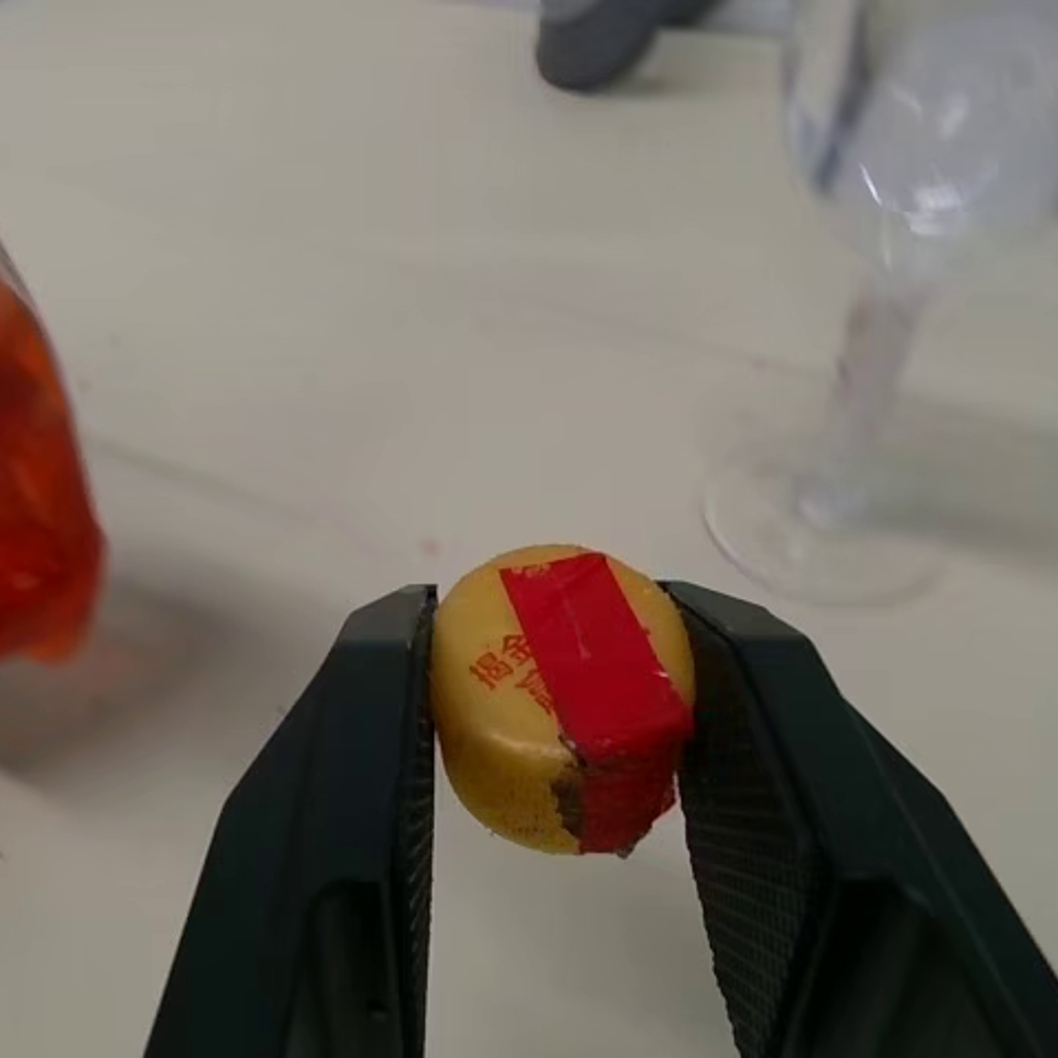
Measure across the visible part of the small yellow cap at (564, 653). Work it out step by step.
True span: about 3.1 cm
Edges: (564, 545), (564, 854)
Span in the image = 854 - 545 = 309 px
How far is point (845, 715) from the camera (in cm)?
6.9
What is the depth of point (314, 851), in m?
0.06
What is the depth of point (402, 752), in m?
0.07
